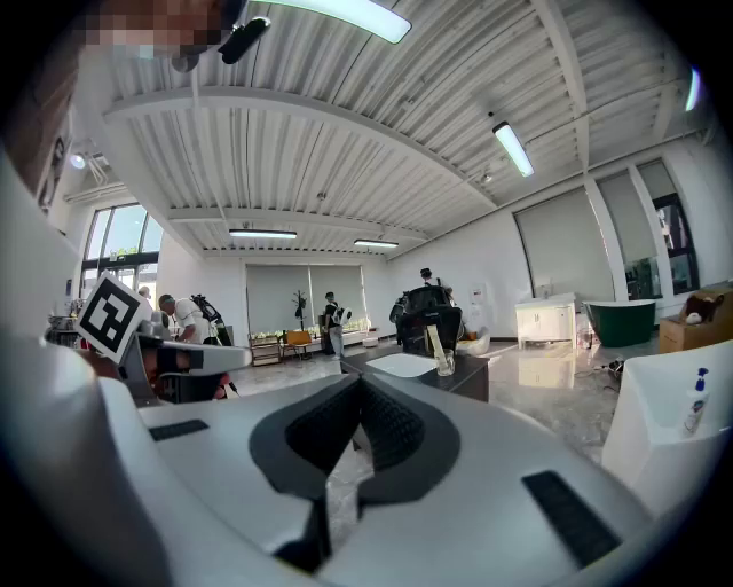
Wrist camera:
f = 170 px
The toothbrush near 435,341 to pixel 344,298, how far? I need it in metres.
Around 4.46 m

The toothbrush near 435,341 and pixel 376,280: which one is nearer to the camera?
The toothbrush near 435,341

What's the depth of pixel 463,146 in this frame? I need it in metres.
Around 1.64 m

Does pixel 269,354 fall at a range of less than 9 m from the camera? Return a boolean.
True

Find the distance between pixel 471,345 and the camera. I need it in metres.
Around 2.69 m

